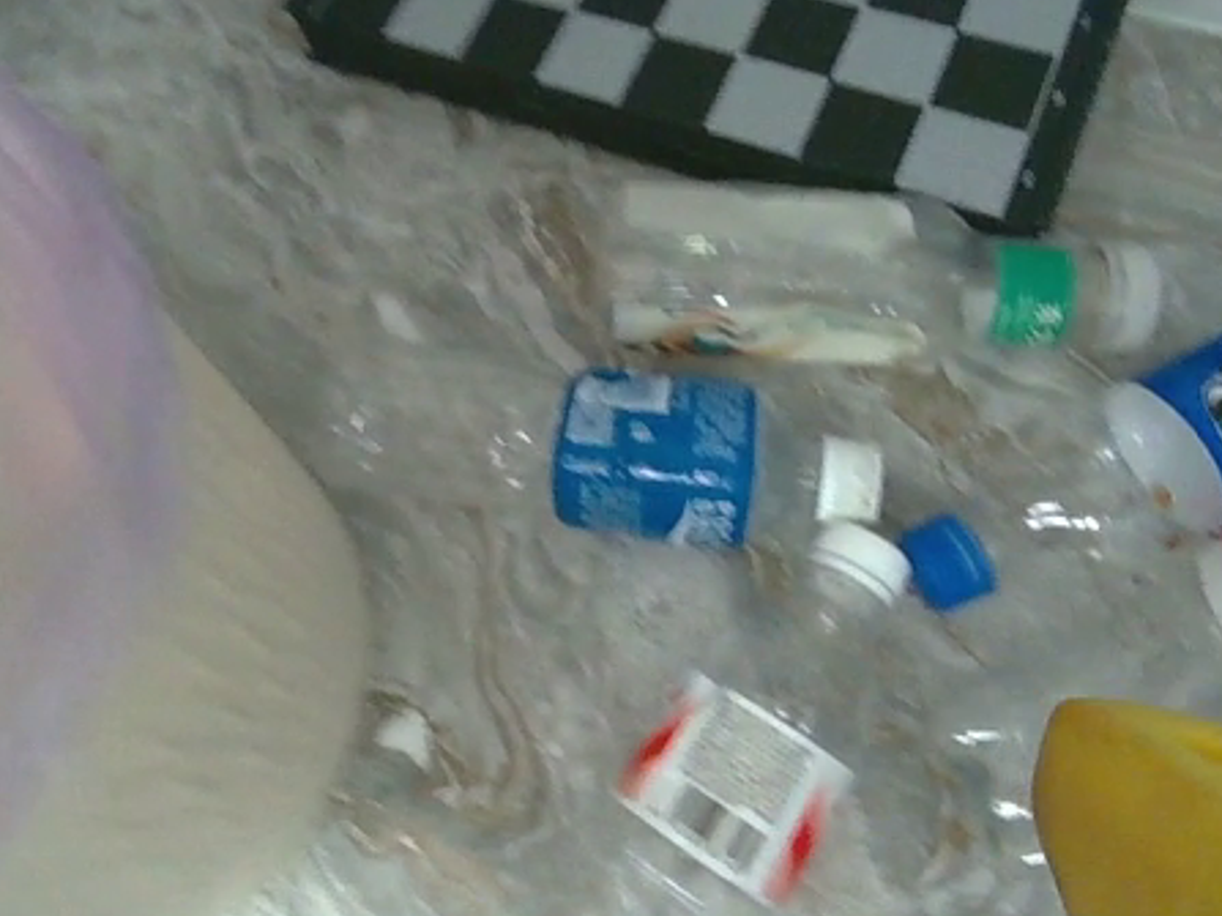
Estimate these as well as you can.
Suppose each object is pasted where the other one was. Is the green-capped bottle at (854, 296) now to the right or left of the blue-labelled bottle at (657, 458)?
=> Left
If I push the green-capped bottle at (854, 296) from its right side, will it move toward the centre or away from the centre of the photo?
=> Toward the centre
